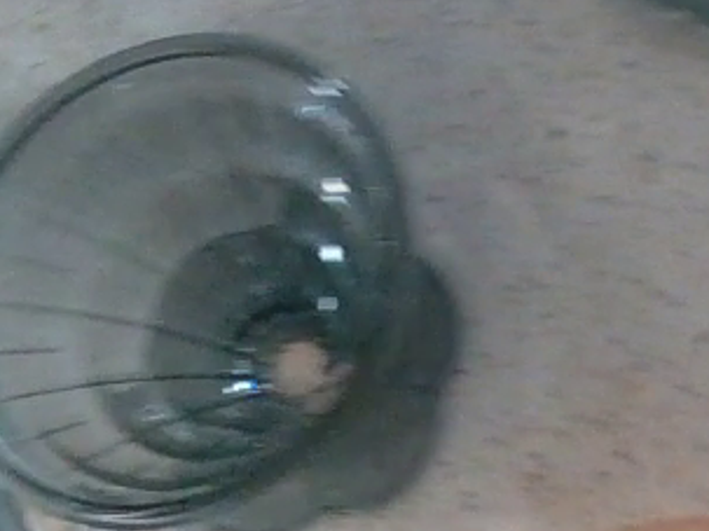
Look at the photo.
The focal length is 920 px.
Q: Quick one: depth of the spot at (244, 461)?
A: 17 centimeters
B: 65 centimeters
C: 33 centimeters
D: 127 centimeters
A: A
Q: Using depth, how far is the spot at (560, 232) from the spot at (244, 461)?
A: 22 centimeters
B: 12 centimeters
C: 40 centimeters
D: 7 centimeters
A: B
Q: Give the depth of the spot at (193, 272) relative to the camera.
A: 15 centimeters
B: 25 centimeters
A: B
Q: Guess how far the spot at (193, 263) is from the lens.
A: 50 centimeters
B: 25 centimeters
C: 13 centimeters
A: B
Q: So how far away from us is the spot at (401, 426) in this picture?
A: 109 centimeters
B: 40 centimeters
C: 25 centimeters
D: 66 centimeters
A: C
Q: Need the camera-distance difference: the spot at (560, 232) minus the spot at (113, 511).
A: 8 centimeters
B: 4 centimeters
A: A
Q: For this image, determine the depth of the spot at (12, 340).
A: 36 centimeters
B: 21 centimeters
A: B
